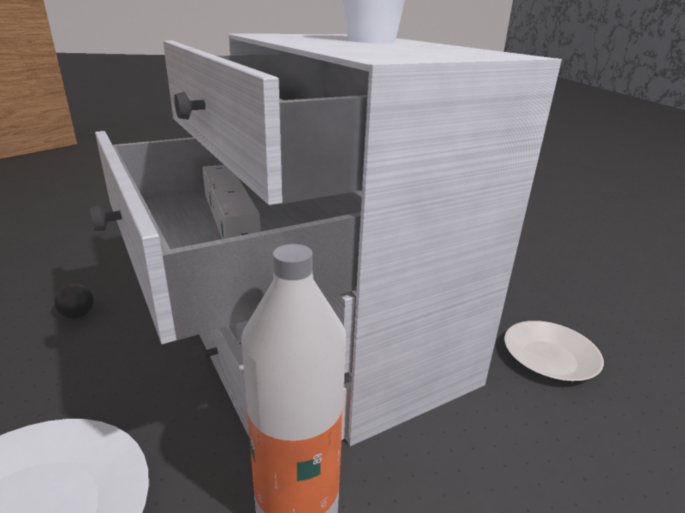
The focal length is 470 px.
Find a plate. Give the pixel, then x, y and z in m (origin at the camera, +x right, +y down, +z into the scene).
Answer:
[554,350], at (0.338, 0.151, 0.753)

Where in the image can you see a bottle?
[294, 391]

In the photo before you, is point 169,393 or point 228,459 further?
point 169,393

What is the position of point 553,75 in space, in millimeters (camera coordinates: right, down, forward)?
(215, -185, 481)

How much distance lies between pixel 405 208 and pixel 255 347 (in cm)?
19.6

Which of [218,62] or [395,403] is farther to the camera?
[395,403]

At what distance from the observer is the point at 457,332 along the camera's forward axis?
1.943 ft

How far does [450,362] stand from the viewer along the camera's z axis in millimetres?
615

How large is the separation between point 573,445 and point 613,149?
1679mm

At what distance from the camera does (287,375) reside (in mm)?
364

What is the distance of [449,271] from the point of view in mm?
533

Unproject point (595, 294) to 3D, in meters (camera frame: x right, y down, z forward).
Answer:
(0.491, 0.074, 0.916)

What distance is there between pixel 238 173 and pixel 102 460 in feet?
1.223

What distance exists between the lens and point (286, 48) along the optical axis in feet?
1.655

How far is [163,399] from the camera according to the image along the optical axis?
2.097 ft

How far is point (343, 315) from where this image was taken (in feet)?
1.614

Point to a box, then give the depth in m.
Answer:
[229,203], 0.555 m

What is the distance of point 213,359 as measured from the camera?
68.6cm

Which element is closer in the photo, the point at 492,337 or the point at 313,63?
the point at 492,337

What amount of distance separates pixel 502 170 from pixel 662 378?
1.522ft
